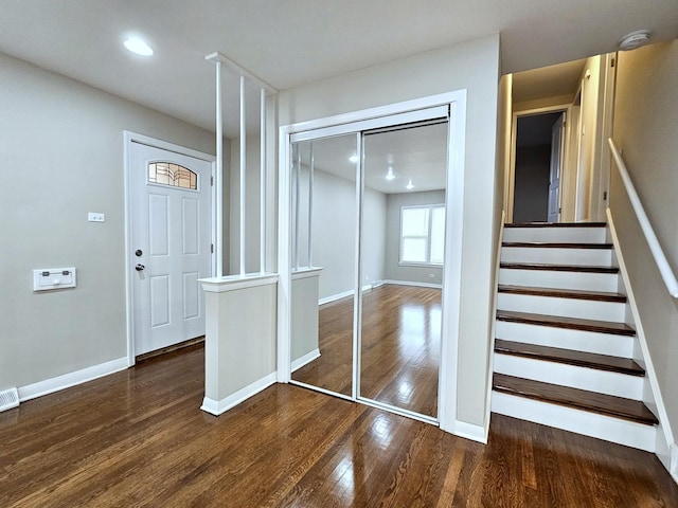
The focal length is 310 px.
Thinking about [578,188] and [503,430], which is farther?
[578,188]

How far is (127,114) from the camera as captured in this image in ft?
9.48

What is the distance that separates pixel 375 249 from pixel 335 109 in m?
1.36

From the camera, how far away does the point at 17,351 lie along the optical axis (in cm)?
227

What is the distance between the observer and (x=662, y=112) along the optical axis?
2.04m

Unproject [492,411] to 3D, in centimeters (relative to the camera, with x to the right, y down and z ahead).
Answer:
(109, 112, 223)

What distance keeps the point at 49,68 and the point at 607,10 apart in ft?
12.0

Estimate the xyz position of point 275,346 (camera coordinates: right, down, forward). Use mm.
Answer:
(-546, 802, 2703)

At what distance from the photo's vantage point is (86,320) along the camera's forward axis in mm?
2650

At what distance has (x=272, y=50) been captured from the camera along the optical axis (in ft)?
6.82

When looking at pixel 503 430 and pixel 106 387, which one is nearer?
pixel 503 430

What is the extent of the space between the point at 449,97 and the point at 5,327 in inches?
135

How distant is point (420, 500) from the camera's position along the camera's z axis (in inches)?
58.4

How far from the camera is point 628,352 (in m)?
2.17

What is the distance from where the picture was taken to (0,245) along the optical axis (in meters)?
2.19

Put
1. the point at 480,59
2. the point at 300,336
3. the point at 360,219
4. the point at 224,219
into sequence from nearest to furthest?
the point at 480,59 → the point at 360,219 → the point at 300,336 → the point at 224,219

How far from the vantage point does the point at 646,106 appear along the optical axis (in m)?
2.28

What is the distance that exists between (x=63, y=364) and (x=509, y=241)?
14.1ft

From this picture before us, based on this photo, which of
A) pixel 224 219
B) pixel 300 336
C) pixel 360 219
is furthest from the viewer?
pixel 224 219

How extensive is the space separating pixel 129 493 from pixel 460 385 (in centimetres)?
187

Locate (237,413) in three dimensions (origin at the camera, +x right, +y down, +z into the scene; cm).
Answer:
(-71, 112, 219)

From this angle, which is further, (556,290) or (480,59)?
(556,290)

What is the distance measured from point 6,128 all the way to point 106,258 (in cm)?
112
